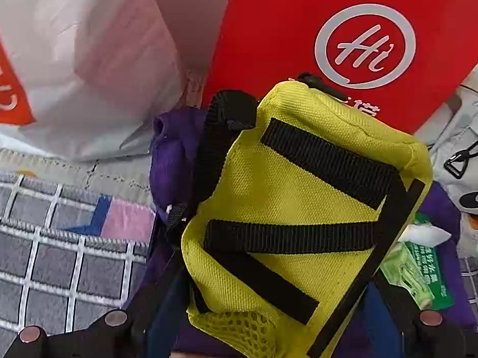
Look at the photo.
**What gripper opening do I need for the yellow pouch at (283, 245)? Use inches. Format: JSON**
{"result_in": 2.6}

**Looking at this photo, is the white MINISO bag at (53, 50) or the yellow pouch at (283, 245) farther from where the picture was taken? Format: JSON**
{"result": "white MINISO bag"}

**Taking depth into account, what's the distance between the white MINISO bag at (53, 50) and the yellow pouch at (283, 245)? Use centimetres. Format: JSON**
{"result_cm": 15.0}

